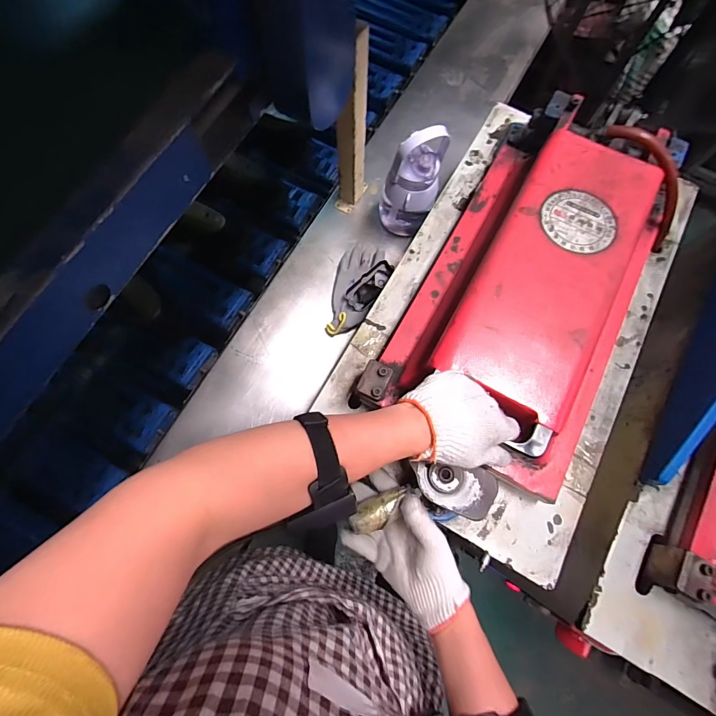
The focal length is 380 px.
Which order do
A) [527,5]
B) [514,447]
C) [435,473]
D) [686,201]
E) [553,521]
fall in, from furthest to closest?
[527,5]
[686,201]
[553,521]
[435,473]
[514,447]

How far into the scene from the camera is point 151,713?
196 mm

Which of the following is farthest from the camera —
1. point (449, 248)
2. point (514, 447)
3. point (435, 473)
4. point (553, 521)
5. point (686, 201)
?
point (686, 201)

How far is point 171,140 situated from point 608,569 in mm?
728

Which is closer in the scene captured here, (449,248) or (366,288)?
(449,248)

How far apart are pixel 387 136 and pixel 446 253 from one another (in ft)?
1.584

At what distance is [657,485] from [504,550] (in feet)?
0.753

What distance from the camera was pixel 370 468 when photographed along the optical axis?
339 millimetres

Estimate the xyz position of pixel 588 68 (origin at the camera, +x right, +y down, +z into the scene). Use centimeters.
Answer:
(81.7, -102.7, 134.5)

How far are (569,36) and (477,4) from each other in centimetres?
34.9

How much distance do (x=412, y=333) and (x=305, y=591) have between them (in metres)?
0.340

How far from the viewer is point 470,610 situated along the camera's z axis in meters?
0.422

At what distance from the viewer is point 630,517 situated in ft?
1.710

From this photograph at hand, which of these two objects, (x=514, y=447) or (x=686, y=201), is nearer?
(x=514, y=447)

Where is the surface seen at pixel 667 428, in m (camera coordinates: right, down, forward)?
(0.439, 0.101, 0.538)

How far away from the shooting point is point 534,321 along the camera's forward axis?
1.495ft

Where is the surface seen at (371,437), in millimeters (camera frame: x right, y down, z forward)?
(12, 72, 345)

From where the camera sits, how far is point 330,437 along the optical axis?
1.058ft

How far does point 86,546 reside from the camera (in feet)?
0.648

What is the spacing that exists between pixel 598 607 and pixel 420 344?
407 mm

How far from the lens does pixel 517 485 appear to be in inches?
19.57

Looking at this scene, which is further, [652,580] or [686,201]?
[686,201]

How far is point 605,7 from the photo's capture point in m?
1.168
